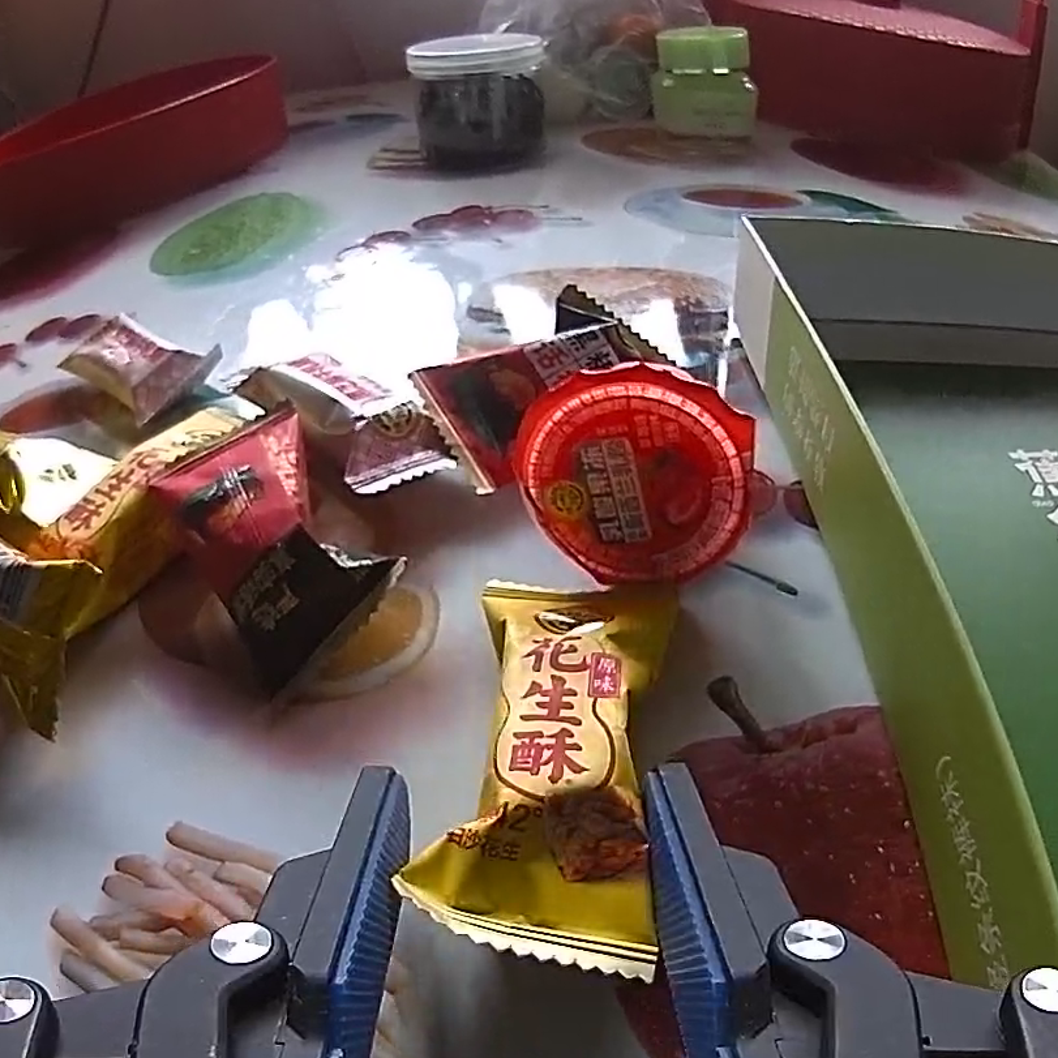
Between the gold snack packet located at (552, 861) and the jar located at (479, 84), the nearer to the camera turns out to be the gold snack packet.
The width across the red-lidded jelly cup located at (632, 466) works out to two inches.
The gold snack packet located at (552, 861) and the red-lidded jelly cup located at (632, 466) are three inches apart.
